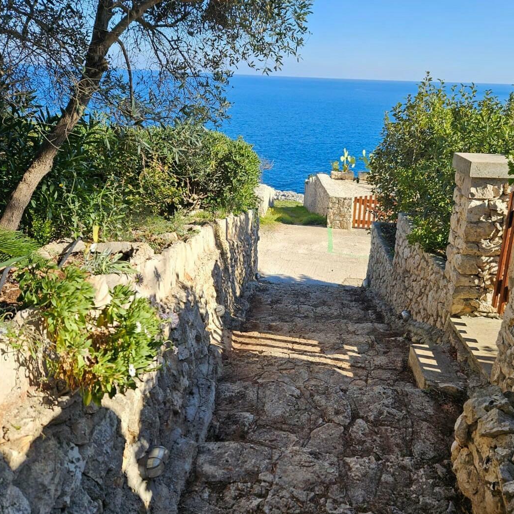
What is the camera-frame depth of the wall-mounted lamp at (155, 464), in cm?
319.3
